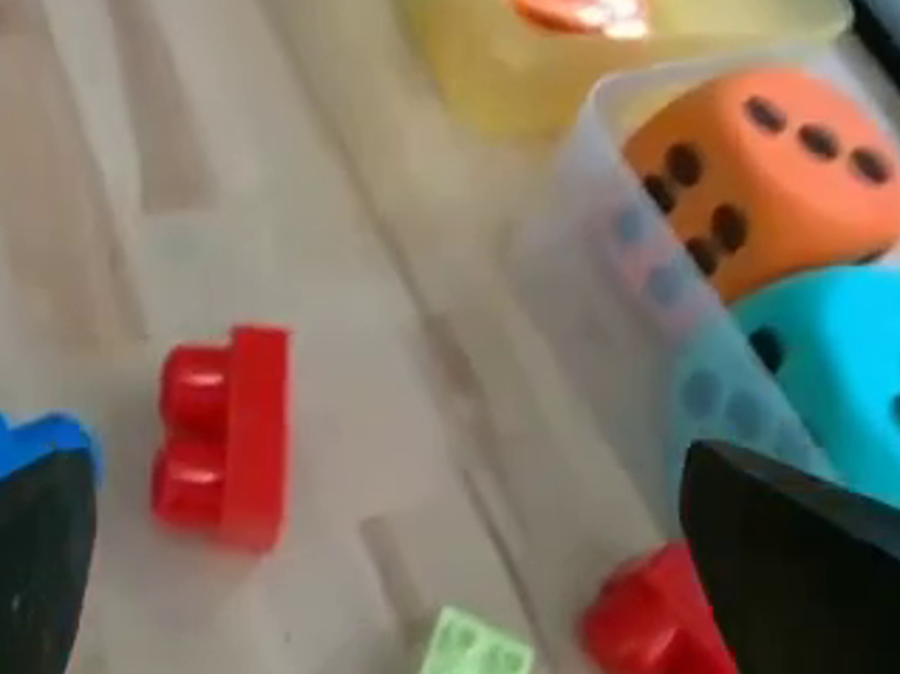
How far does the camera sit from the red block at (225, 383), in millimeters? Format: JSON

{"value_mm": 281}

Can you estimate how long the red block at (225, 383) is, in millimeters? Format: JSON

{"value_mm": 63}

